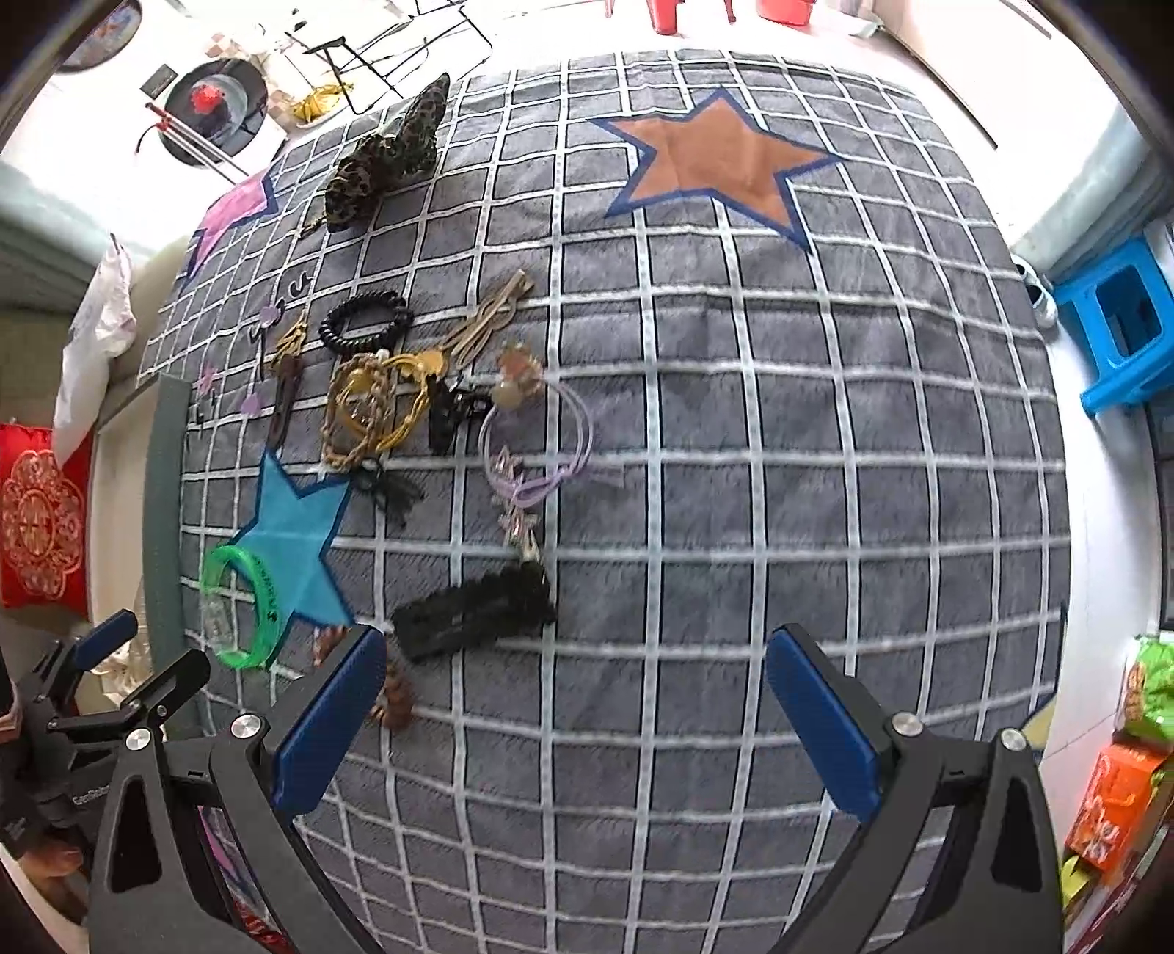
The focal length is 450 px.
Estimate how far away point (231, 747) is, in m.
0.055
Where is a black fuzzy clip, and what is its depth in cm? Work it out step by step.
Position in the image: (491, 607)
Edge pixels: (465, 583), (483, 643)
Apparent size = sqrt((483 - 465)^2 + (643 - 583)^2) = 63 px
Real size: about 2.7 cm
Distance = focal length * real size / apparent size = 450 * 2.7 / 63 = 19.3 cm
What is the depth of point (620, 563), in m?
0.181
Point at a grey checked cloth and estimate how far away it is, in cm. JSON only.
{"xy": [829, 442], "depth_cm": 16.8}
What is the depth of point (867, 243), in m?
0.172
